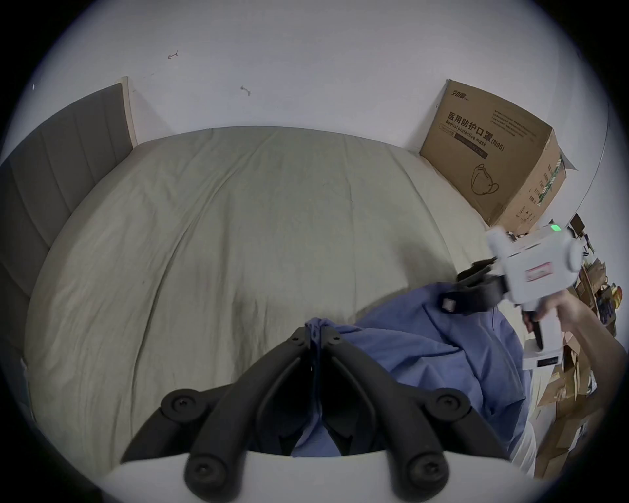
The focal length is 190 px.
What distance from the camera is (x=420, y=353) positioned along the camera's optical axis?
0.16m

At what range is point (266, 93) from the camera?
1.826ft

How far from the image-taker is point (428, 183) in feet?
1.82

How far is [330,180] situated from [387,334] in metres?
0.35

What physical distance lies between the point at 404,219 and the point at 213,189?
398mm

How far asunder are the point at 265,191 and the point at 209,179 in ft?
0.46

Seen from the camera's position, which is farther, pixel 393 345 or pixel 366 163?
pixel 366 163

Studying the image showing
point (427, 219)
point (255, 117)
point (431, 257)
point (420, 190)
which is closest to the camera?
point (431, 257)

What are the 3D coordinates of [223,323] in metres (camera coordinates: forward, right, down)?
(0.180, -0.101, 0.079)

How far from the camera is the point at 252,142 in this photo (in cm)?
50.8

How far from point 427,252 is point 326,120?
712mm

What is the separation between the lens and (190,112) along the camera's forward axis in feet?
1.73

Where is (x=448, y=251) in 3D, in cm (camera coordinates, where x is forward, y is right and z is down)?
(32.9, 28.3, -0.2)

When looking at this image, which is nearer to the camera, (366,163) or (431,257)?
(431,257)

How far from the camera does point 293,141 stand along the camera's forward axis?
548mm

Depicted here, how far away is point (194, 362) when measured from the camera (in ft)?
0.48

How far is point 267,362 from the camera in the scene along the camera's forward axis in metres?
0.07

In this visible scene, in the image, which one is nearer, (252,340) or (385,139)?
(252,340)

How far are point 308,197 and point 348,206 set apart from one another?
79 millimetres

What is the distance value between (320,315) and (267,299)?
0.07m

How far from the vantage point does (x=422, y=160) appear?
0.75 metres

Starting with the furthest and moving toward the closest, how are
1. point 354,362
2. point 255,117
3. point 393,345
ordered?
point 255,117 → point 393,345 → point 354,362

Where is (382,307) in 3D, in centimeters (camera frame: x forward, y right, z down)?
(21.2, 8.2, 6.7)
